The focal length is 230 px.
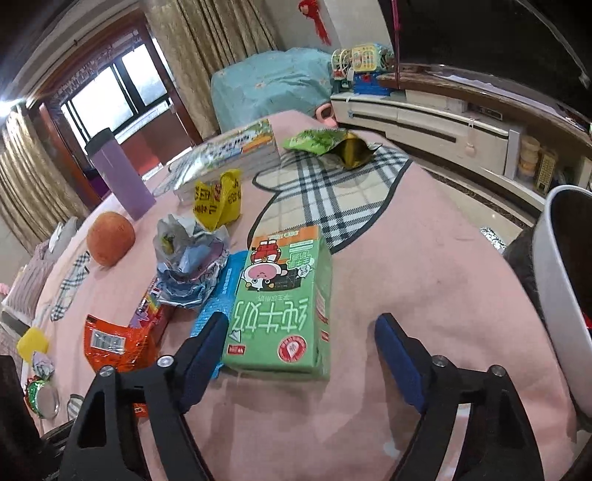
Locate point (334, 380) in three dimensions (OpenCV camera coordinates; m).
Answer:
(0.017, 0.065, 0.104)

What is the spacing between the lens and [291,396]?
0.10m

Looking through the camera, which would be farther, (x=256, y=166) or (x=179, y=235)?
(x=256, y=166)

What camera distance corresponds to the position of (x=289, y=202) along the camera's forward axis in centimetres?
21.8

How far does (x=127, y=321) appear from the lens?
0.18 metres

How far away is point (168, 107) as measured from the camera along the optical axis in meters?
2.59

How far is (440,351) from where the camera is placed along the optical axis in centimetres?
9.4

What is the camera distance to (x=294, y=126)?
1.252 ft

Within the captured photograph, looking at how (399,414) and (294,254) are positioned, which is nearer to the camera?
(399,414)

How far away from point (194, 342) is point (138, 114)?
13.399 ft

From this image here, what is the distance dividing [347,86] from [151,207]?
1.48 metres

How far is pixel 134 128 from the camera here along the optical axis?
247.1 centimetres

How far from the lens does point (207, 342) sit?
0.284ft

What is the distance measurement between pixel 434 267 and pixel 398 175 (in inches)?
4.04

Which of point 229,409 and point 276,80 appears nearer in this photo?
point 229,409

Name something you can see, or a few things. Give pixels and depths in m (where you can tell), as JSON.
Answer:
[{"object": "pink counter", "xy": [425, 259], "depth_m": 0.131}, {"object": "blue packet", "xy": [218, 296], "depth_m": 0.154}, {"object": "white bin", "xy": [555, 281]}, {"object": "green milk carton", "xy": [285, 300], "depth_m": 0.111}]

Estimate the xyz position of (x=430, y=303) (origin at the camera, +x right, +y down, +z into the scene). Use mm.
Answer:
(73, 28, 112)

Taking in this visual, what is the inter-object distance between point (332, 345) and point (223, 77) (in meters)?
2.19
